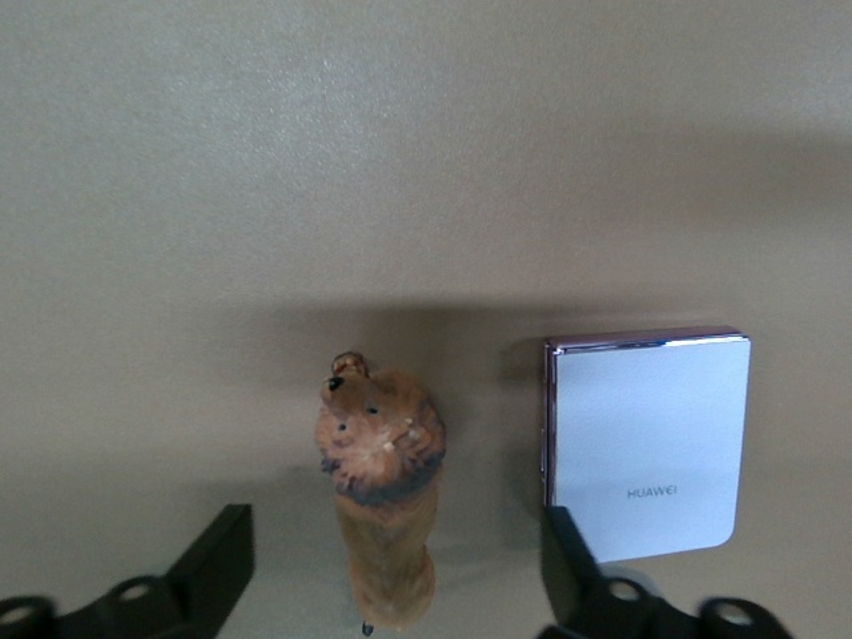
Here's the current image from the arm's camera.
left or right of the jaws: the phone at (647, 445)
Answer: Looks like right.
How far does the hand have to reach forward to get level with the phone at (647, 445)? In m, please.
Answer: 0.029 metres or so.
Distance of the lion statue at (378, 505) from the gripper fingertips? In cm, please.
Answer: Close to 1.3 centimetres.
